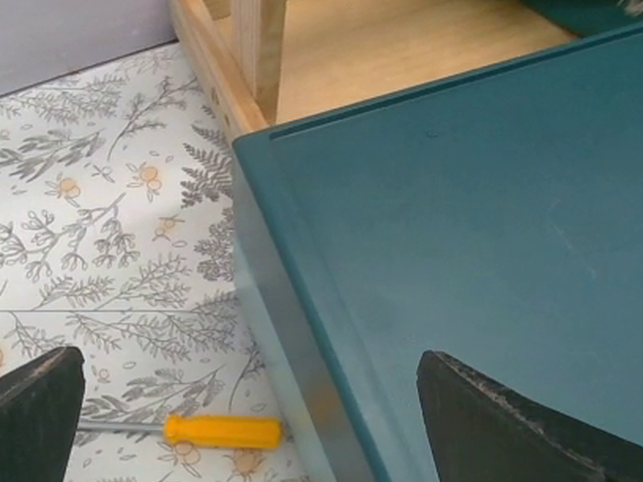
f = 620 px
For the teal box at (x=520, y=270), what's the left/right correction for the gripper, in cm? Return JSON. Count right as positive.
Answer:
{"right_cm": 10.5}
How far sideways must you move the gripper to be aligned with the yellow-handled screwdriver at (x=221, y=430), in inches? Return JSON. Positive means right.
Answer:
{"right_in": -0.7}
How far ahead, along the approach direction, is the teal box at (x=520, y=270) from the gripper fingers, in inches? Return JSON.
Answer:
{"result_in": 3.1}
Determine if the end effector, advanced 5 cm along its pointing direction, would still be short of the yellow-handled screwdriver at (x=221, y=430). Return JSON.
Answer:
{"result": true}
